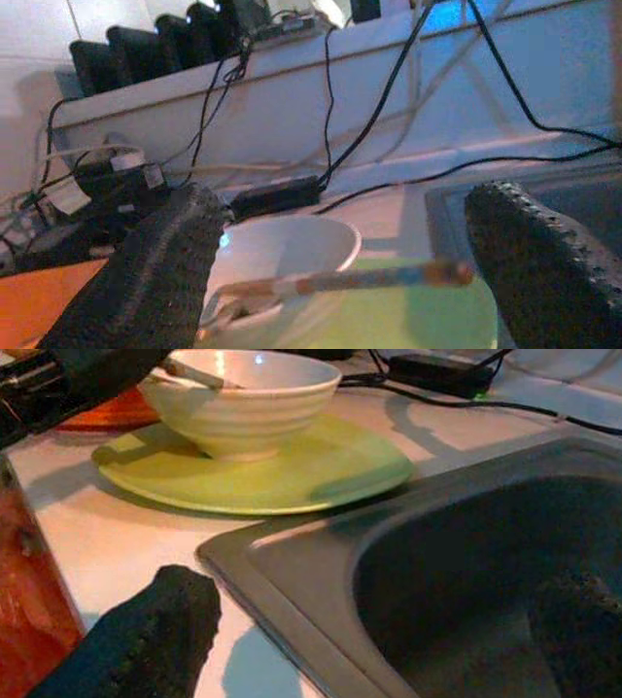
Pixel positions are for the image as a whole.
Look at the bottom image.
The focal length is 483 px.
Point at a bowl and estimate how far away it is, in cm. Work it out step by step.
Pixel: (240, 396)
Edges: (143, 394), (320, 412)
Size in pixels = √((320 − 143)² + (412 − 394)²) = 178 px
Actual size ≈ 11.9 cm
Distance from the camera = focal length × actual size / size in pixels = 483 × 11.9 / 178 = 32.3 cm
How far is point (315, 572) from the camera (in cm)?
26.3
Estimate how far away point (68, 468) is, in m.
0.36
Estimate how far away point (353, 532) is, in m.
0.30
